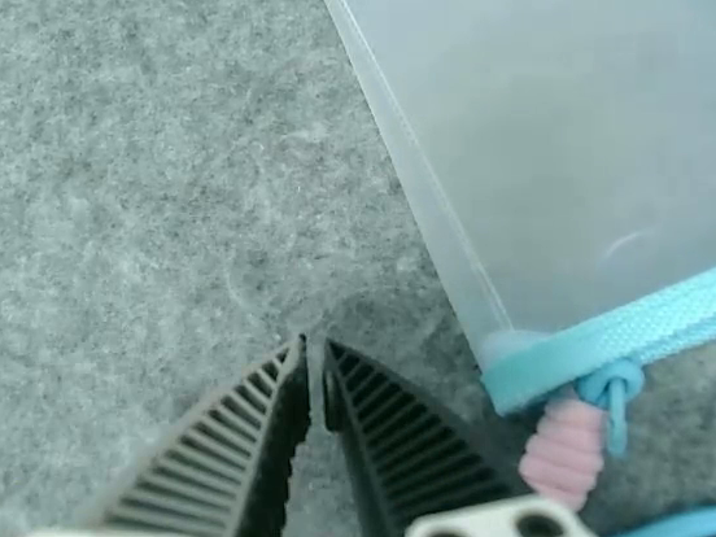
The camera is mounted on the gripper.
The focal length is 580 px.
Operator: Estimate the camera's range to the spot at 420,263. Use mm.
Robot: 152 millimetres
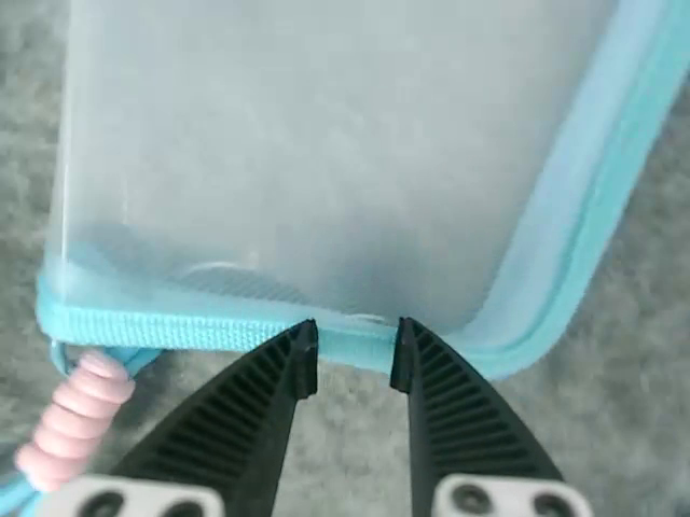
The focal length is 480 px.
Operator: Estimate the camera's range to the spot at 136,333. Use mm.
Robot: 124 millimetres
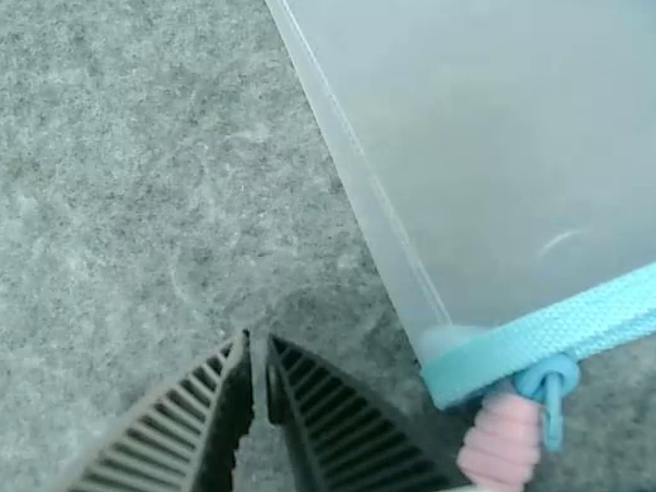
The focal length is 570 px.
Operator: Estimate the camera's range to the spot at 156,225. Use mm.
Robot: 165 millimetres
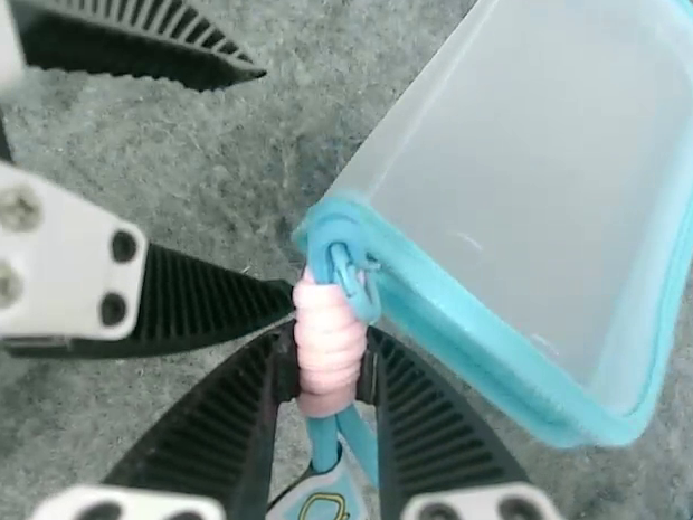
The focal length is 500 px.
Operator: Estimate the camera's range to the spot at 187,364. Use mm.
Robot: 210 millimetres
